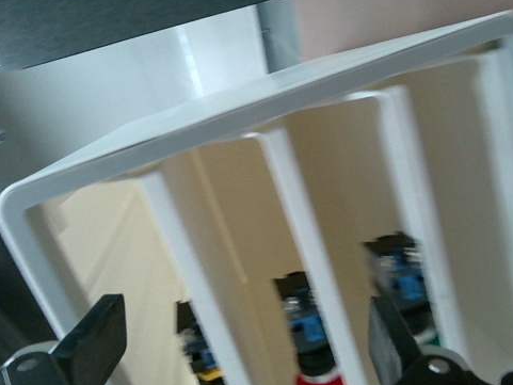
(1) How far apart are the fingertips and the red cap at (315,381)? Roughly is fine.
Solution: 13 cm
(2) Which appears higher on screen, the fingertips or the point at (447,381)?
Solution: the fingertips
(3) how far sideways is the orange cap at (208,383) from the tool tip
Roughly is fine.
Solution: 3 cm left
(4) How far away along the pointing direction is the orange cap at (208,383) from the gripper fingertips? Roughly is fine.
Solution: 10 cm
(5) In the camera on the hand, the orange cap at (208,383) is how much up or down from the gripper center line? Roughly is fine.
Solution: 10 cm down
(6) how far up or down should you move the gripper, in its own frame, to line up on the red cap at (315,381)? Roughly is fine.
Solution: 9 cm down
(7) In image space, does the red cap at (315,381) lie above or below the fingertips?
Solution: below
